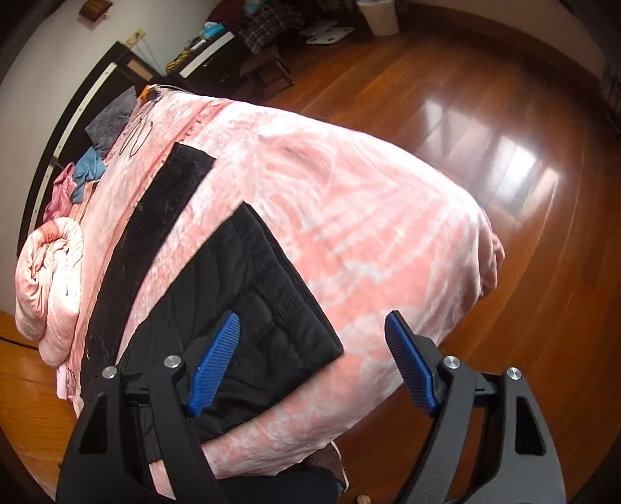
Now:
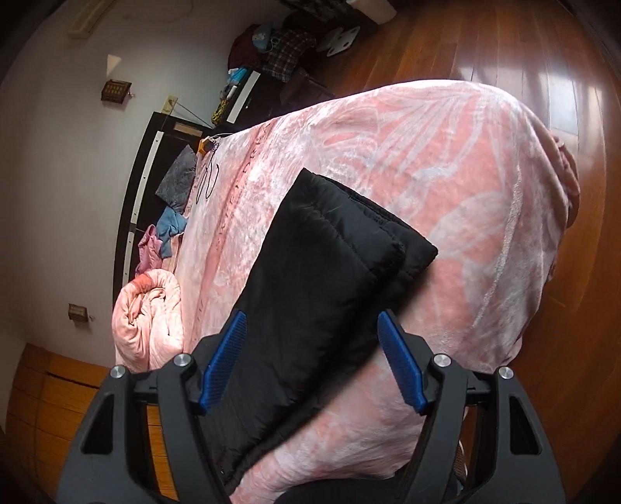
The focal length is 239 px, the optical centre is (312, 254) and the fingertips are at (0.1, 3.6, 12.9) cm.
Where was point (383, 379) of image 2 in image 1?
[279, 424]
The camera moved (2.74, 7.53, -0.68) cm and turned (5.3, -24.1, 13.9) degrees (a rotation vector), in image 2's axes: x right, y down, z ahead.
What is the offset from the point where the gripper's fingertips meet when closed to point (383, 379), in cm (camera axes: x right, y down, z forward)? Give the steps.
Match in image 1: (279, 424)
Lens distortion: too large to triangulate
Depth ≈ 16.7 cm
Right of the camera ≈ 5.8 cm
Down from the camera ≈ 10.2 cm
Offset = (right, down, depth) - fingertips = (5.8, 10.2, 16.7) - (0.1, 3.6, 12.9) = (5.7, 6.6, 3.8) cm
Is that point where the fingertips would close? no
